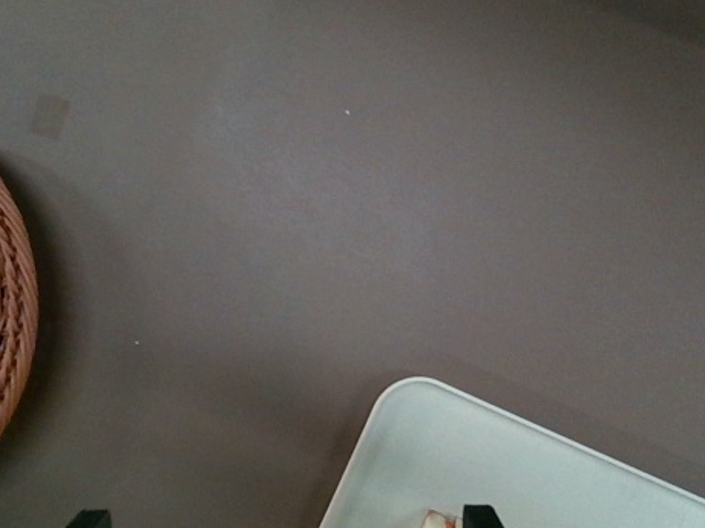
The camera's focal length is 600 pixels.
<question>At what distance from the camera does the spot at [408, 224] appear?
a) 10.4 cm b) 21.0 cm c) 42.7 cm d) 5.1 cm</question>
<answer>c</answer>
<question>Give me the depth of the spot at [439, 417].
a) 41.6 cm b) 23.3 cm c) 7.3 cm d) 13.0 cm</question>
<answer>a</answer>
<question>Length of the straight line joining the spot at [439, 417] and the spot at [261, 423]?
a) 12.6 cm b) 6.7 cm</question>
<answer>a</answer>
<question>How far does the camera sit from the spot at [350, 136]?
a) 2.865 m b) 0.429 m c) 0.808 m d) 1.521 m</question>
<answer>b</answer>
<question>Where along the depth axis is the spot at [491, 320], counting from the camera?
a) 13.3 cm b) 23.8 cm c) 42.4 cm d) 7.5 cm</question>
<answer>c</answer>
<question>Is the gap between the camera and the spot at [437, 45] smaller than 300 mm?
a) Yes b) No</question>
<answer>b</answer>
